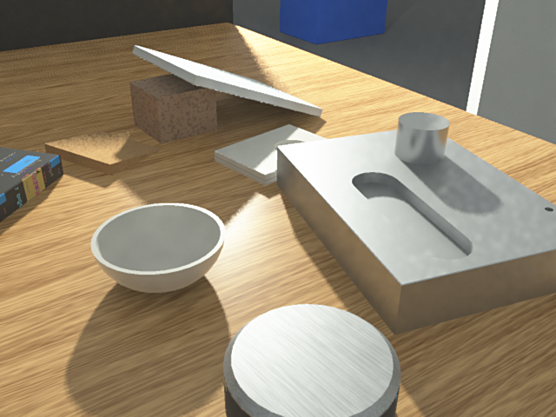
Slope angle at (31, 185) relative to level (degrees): 90
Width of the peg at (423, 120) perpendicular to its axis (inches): 1.6
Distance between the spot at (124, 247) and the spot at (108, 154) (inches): 6.7
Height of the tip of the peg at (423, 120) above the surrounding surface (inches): 1.2
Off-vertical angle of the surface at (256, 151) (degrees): 90
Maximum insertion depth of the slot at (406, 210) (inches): 0.4
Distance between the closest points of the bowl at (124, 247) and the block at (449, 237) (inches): 2.9
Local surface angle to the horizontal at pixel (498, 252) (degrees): 0
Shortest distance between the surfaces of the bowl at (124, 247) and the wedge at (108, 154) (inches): 4.8
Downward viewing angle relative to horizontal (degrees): 30
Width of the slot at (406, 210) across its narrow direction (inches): 1.4
